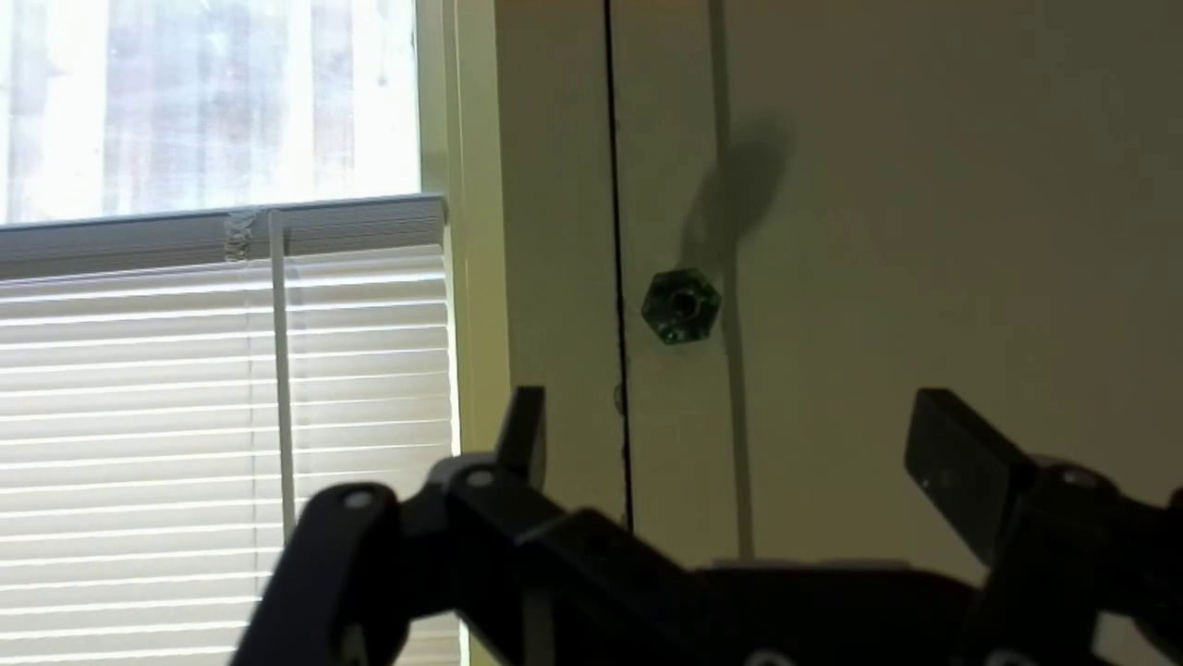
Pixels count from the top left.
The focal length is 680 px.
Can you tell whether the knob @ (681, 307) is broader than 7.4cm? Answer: Nope.
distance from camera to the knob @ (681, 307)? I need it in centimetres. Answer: About 25.5cm.
